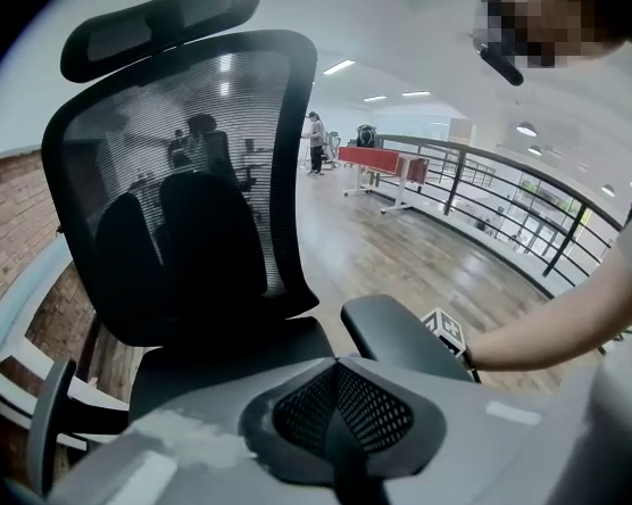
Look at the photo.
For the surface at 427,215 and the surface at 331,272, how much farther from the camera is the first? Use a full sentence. The depth gap between the surface at 331,272 and the farther surface at 427,215 is 0.82 metres.
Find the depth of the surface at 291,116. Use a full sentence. The surface at 291,116 sits 0.23 metres from the camera.
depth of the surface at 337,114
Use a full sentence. The distance from the camera to the surface at 337,114 is 4.16 metres.
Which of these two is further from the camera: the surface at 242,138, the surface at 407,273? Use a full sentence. Between the surface at 407,273 and the surface at 242,138, the one that lies farther from the camera is the surface at 407,273.
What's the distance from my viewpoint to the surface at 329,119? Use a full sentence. In camera coordinates, the surface at 329,119 has a depth of 4.28 metres.
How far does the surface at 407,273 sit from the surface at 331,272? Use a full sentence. In the real scene, the surface at 331,272 and the surface at 407,273 are separated by 0.58 metres, point to point.
